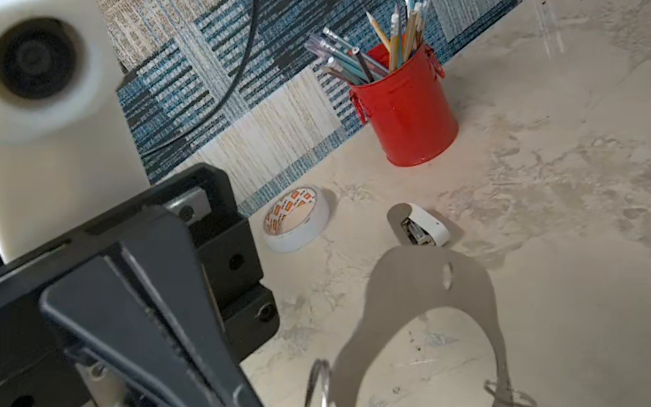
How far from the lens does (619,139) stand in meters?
0.465

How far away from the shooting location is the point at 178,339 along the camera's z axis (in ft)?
0.391

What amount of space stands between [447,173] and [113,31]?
459 mm

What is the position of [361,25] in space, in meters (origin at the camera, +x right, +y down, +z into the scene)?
(0.049, -0.249, 0.734)

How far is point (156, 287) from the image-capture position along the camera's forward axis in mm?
129

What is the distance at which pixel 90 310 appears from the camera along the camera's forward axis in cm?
12.2

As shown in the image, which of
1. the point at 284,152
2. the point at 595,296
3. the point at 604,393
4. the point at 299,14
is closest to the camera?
the point at 604,393

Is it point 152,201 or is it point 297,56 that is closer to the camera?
point 152,201

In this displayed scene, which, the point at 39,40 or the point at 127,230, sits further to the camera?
the point at 127,230

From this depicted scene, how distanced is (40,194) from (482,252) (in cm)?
38.7

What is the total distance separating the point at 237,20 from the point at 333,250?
1.106 feet

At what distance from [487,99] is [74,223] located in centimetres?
54.9

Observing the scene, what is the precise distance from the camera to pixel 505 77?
2.049 ft

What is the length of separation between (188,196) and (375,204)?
1.378 ft

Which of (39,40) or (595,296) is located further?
(595,296)

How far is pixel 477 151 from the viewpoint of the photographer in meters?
0.552

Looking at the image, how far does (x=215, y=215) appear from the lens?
0.579 ft

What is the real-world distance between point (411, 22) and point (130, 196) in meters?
0.391

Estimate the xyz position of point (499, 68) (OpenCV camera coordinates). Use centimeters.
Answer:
(21.8, -16.2, 64.5)

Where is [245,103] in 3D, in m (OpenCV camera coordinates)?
(-0.124, -0.141, 0.715)

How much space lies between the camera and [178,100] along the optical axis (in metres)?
0.678

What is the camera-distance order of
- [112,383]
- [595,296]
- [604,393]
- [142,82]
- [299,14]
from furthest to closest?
[299,14] → [142,82] → [595,296] → [604,393] → [112,383]

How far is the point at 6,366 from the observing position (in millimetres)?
128
